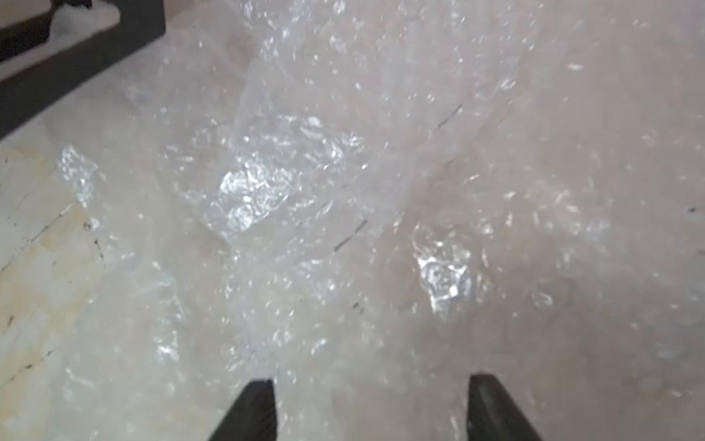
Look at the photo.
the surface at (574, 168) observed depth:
0.15 m
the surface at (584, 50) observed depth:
0.16 m
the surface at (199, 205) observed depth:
0.19 m
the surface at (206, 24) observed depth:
0.22 m
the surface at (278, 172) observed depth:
0.19 m
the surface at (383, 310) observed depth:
0.16 m
